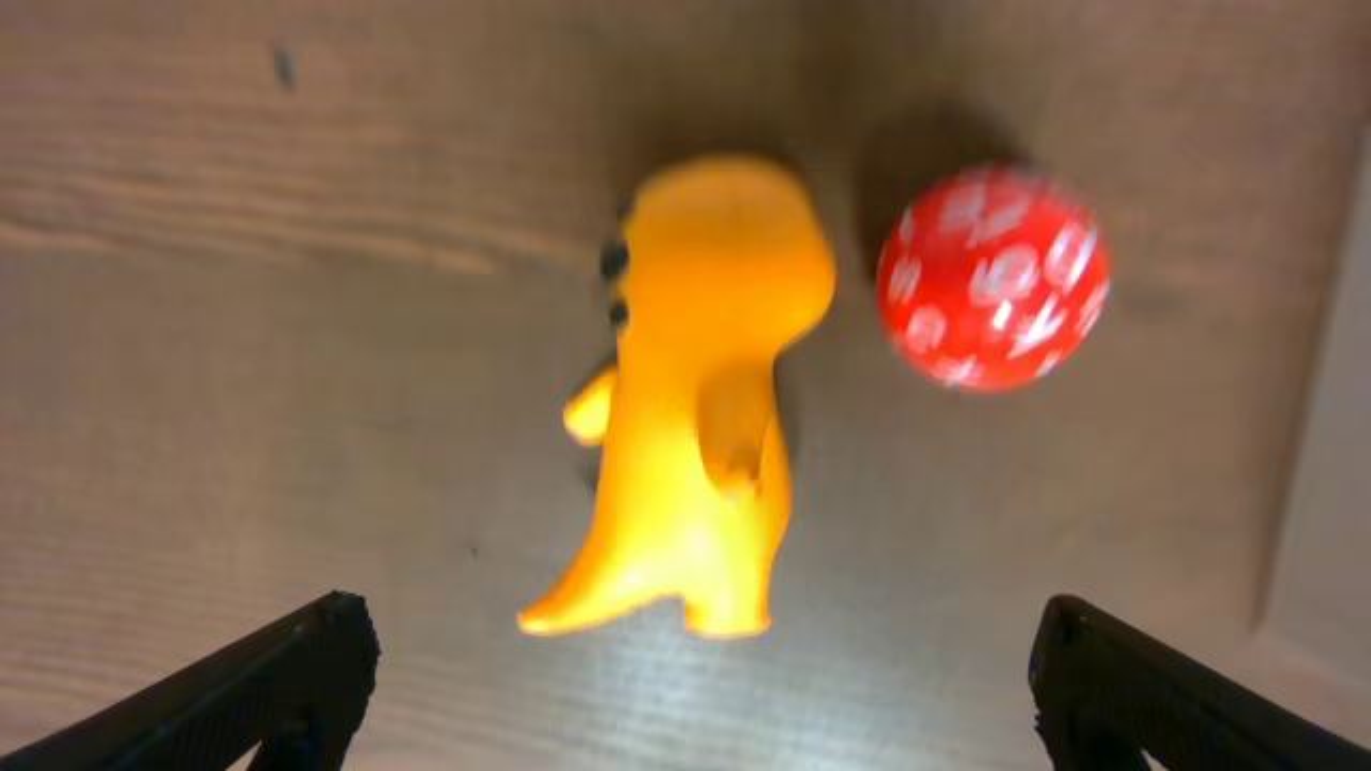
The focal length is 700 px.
If every pixel's y is replaced by the image height minus y, which side of the yellow toy does the red lettered ball land on, left or right?
Answer:
right
If the yellow toy is struck on the side facing toward the red lettered ball, which way does it get knocked from the camera's view, left or right?
Answer:
left
